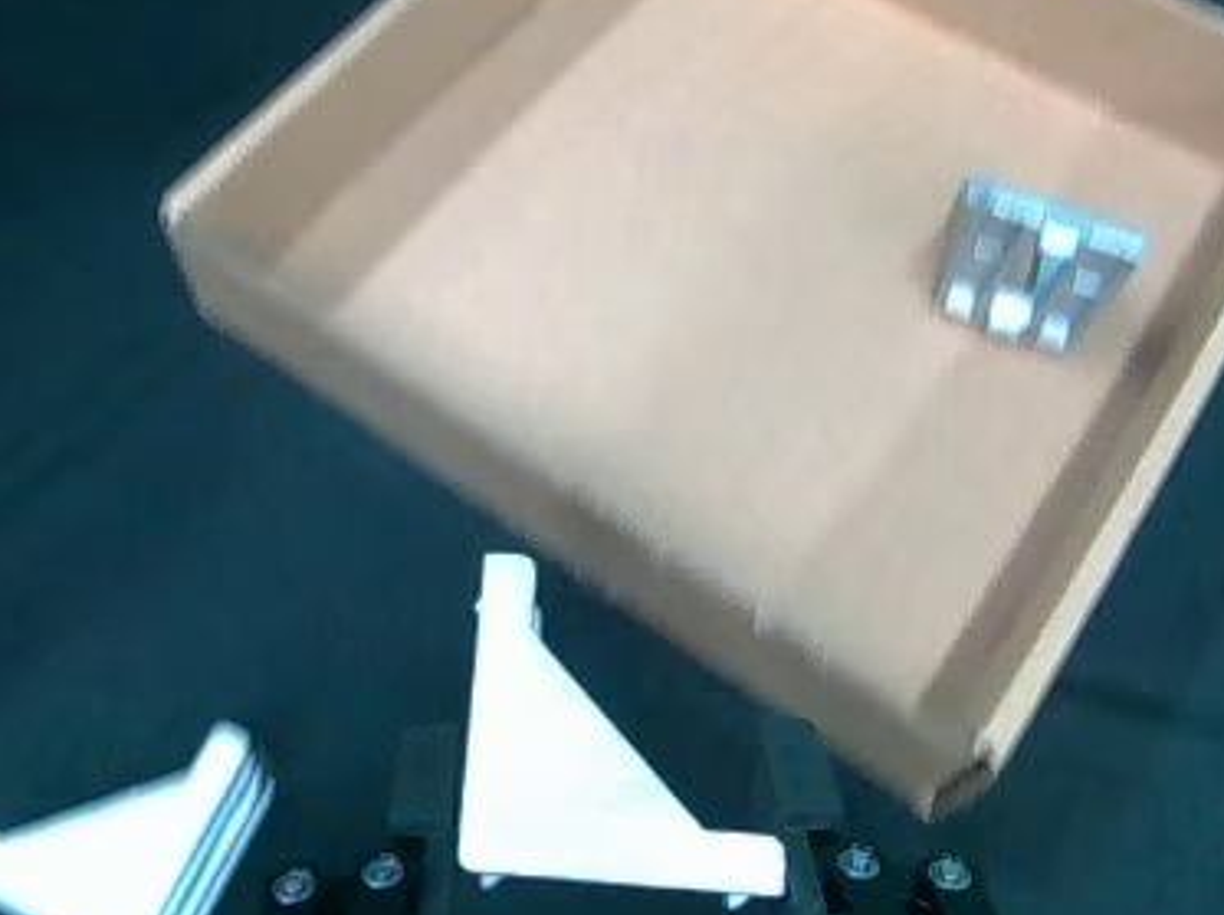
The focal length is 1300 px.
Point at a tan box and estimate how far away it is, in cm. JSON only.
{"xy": [595, 211], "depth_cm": 32.6}
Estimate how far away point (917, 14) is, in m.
0.365
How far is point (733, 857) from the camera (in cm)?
14.5
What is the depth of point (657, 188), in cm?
33.0
